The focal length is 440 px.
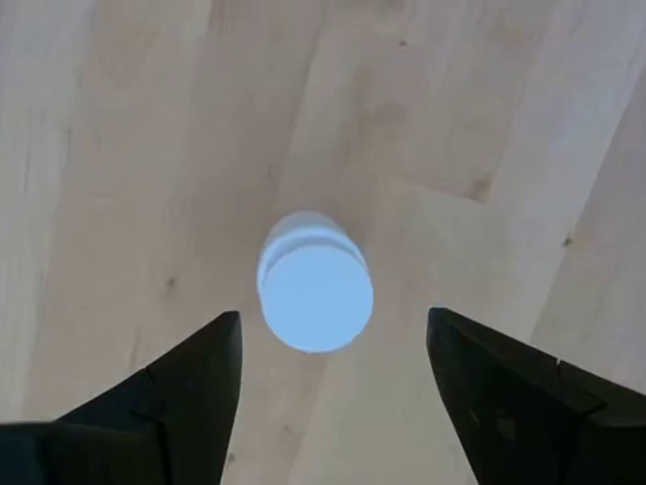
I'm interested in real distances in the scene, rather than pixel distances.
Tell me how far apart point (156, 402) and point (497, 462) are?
0.198ft

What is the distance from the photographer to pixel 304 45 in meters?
0.178

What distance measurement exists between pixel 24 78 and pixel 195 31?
0.240 ft

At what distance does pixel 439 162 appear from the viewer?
0.195 meters

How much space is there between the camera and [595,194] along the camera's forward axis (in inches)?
8.12

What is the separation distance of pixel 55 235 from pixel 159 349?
0.071 metres

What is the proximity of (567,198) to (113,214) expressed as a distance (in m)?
0.204

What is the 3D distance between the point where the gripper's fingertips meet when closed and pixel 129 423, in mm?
62

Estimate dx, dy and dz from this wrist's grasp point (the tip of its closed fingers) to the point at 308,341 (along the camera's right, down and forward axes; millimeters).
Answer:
(-7, 10, 25)

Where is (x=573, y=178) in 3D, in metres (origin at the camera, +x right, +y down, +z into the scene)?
(0.112, -0.029, 0.203)

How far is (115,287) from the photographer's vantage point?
19.5 cm

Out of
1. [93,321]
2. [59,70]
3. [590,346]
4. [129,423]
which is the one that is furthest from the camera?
[590,346]

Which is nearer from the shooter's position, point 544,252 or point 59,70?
point 59,70

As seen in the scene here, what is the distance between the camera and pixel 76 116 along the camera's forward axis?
0.575 feet

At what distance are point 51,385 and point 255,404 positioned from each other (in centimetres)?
10.1

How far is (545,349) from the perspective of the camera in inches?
8.84

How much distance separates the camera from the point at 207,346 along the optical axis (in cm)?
8.2

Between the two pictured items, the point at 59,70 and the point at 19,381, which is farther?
the point at 19,381

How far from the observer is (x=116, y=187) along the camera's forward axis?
0.184m

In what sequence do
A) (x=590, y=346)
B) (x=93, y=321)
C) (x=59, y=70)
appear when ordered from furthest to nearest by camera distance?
(x=590, y=346) > (x=93, y=321) > (x=59, y=70)

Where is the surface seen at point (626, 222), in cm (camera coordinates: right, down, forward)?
(14.0, -0.9, 21.1)

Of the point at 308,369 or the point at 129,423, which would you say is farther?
the point at 308,369

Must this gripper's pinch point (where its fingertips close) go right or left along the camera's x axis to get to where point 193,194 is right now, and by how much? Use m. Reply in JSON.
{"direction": "left", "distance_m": 0.059}

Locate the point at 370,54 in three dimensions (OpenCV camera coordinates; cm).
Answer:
(1.9, -7.7, 18.1)

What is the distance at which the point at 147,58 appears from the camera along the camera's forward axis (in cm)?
17.3

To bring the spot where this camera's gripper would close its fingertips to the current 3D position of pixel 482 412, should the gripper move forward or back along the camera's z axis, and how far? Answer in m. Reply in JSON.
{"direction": "back", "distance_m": 0.026}
